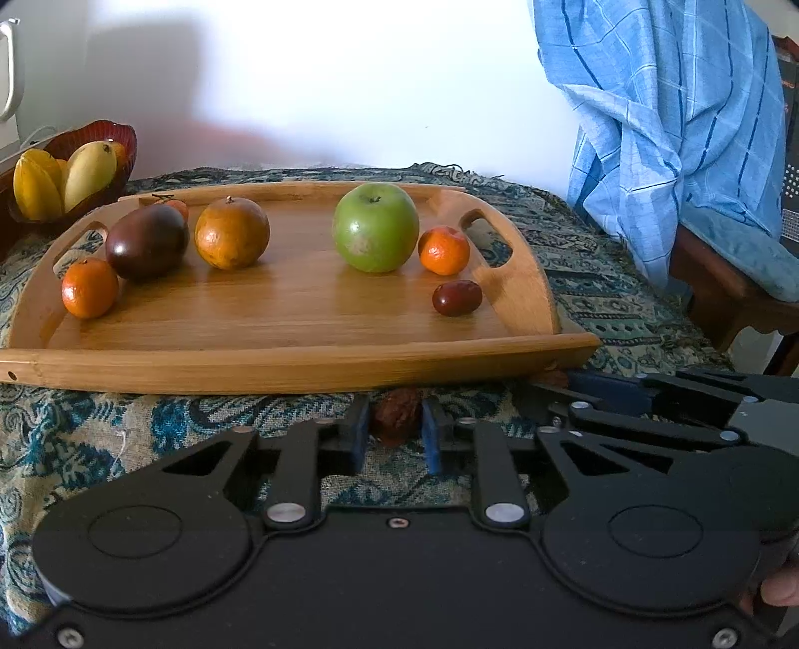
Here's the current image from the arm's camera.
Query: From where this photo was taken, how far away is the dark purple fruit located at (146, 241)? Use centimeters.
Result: Maybe 20.2 centimeters.
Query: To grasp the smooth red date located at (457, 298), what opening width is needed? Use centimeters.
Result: It measures about 2.1 centimeters.
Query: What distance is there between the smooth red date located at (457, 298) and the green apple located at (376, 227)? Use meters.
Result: Roughly 0.066 meters.
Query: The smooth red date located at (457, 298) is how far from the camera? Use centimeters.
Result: The smooth red date located at (457, 298) sits about 21.6 centimeters away.
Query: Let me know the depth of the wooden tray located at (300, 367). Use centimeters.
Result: I'd estimate 15.8 centimeters.
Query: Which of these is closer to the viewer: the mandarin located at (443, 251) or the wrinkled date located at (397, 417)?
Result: The nearer one is the wrinkled date.
